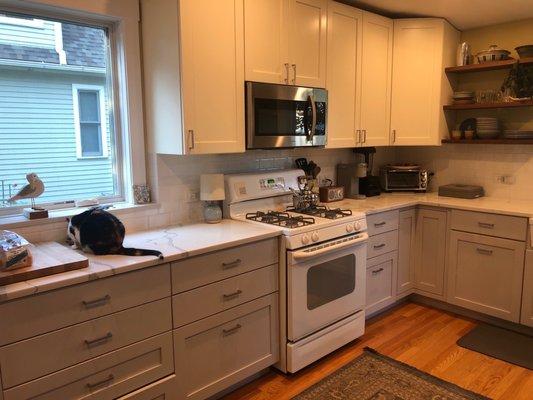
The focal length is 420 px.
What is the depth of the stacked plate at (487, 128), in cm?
359.4
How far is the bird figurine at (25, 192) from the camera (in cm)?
219.5
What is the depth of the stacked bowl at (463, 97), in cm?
372.1
